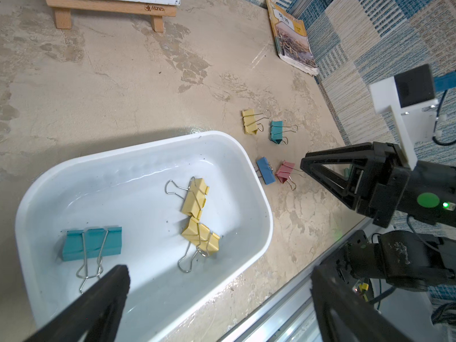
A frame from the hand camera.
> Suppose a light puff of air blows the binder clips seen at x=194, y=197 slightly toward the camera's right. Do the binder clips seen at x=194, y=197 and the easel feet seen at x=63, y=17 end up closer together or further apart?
further apart
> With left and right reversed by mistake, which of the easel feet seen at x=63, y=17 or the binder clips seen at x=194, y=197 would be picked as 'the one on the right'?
the easel feet
